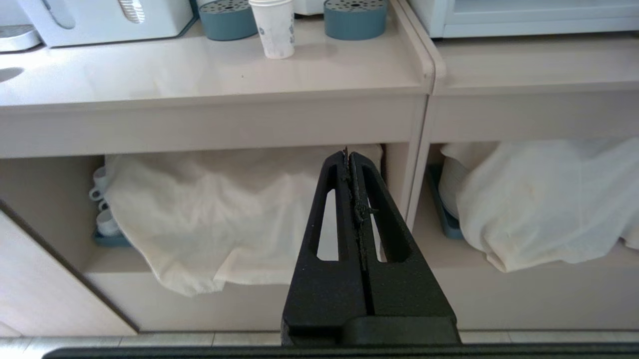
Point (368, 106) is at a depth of 48.4 cm.
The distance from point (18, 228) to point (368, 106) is 77.4 cm.
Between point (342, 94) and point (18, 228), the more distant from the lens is point (18, 228).
